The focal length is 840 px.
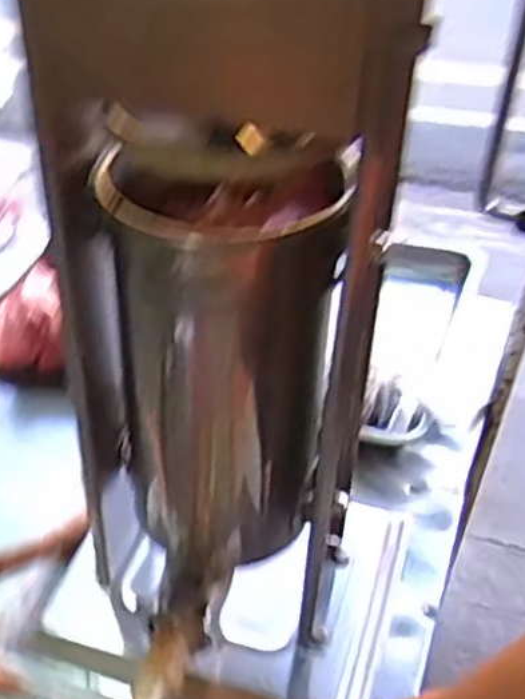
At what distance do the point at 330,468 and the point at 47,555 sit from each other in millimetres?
302

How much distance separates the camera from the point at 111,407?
628mm

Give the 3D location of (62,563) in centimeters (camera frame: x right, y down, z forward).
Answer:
(-19.1, 20.5, 77.3)

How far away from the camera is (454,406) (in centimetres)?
124.2

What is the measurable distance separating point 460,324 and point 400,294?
0.090 m

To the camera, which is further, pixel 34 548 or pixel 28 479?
pixel 28 479

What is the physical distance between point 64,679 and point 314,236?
17.52 inches

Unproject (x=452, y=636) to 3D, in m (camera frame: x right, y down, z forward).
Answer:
(0.342, 0.521, 1.493)

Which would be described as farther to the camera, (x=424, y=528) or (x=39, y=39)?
(x=424, y=528)

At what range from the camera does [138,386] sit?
1.972 feet

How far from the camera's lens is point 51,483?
93.4 centimetres

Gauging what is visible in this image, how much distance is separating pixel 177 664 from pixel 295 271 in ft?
1.033

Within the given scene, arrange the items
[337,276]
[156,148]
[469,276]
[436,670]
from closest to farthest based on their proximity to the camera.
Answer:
[156,148] < [337,276] < [469,276] < [436,670]

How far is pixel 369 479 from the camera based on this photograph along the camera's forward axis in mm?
872

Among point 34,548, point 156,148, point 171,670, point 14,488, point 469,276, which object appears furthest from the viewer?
point 469,276

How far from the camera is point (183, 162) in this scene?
44.5 cm

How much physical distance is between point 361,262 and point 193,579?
0.290m

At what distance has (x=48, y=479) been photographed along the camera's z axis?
934 millimetres

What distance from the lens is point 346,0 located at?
0.447 m

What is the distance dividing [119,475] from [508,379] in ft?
1.568

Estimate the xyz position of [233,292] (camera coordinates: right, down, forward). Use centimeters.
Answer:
(-1.8, -3.2, 49.5)

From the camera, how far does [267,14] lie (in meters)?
0.516

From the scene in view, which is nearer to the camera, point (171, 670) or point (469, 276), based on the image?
point (171, 670)
